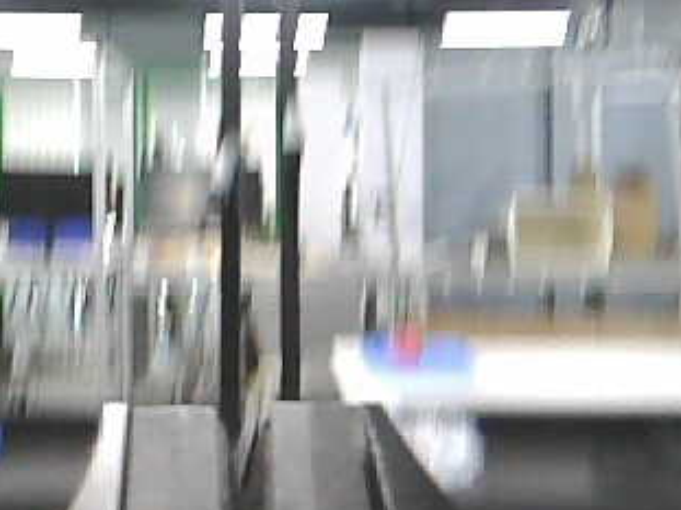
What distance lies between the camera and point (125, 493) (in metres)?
0.090

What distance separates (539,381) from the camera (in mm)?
2370

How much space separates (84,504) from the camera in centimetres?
8.9

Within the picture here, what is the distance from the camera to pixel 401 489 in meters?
0.094
